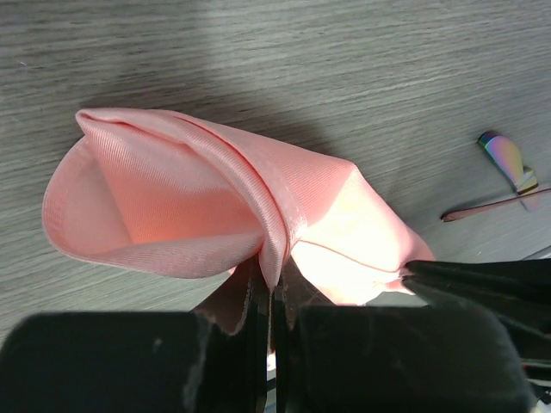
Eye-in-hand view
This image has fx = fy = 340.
The glossy pale-pink satin napkin at pixel <170, 194> lies to the gripper's left.
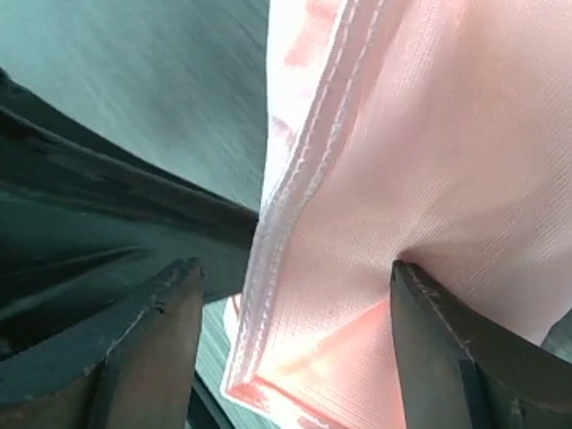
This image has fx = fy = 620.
The cloth at pixel <530, 14> lies to the gripper's right.
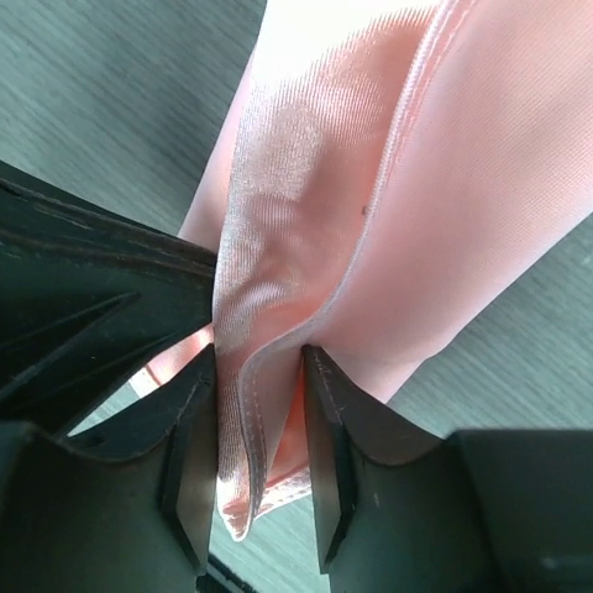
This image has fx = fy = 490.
The glossy pale-pink satin napkin at pixel <410, 147> lies to the gripper's right.
